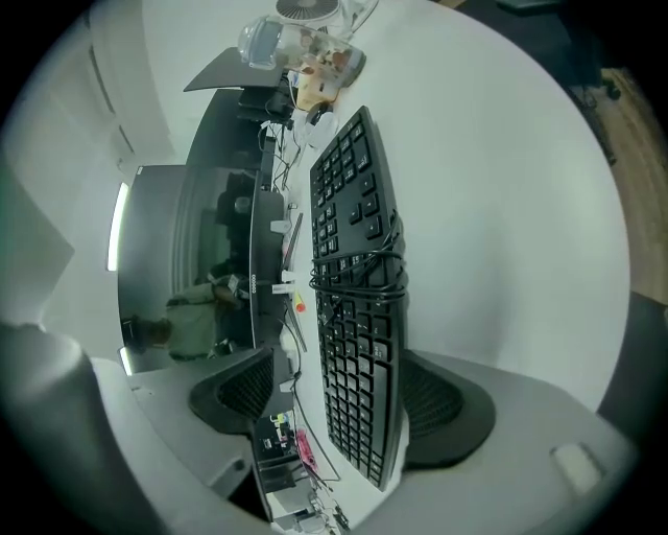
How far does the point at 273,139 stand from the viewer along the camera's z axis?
0.74 m

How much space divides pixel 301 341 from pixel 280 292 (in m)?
0.14

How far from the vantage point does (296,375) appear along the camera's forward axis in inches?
15.56

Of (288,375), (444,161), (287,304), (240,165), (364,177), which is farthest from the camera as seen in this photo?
(240,165)

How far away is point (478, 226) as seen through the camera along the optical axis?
7.1cm

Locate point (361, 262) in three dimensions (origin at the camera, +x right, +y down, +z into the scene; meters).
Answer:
(0.023, -0.006, 0.134)

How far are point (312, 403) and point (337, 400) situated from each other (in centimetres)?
28.1

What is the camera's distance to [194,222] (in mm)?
295

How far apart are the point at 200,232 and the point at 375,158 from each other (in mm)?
399

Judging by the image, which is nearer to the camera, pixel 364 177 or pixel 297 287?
pixel 364 177

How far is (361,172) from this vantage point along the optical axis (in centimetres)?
13.8

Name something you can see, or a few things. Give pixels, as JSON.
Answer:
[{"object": "dark cable", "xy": [360, 273]}]

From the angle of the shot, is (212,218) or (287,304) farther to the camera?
(287,304)

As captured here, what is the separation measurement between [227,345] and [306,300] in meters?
0.23

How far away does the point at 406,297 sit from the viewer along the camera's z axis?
12.0cm

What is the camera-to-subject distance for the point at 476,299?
0.07 m

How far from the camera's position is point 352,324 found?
0.14 metres

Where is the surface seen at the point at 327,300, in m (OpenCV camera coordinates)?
(-0.009, 0.035, 0.177)
